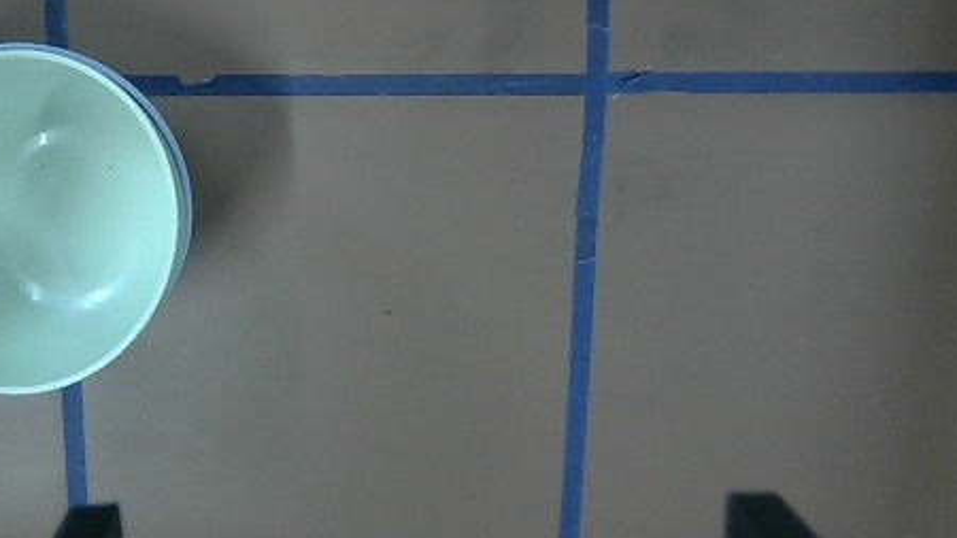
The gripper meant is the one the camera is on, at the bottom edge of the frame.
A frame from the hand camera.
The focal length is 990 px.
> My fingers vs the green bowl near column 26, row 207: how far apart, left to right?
left: 15.9cm
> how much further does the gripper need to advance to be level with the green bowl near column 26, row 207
about 28.9cm
